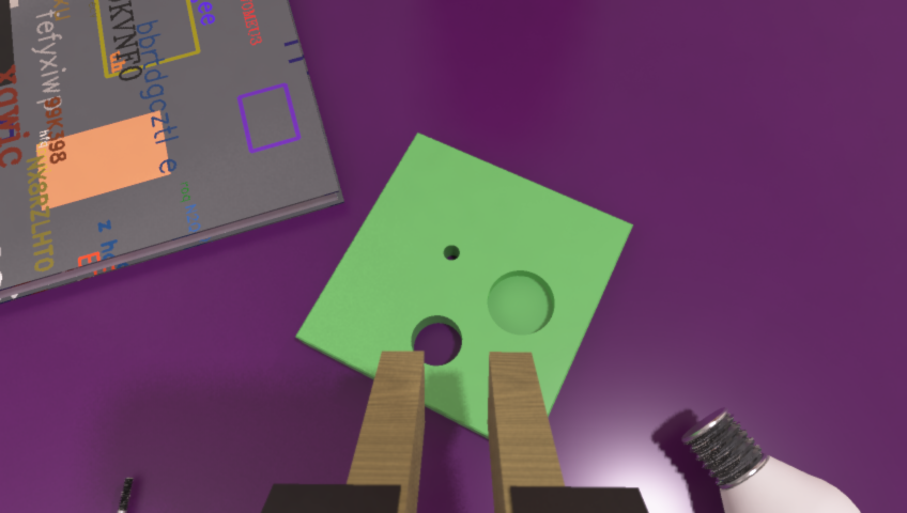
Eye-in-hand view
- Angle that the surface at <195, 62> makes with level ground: 0°
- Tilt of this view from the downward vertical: 20°
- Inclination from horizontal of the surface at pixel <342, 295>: 0°
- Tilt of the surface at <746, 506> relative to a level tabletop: 54°
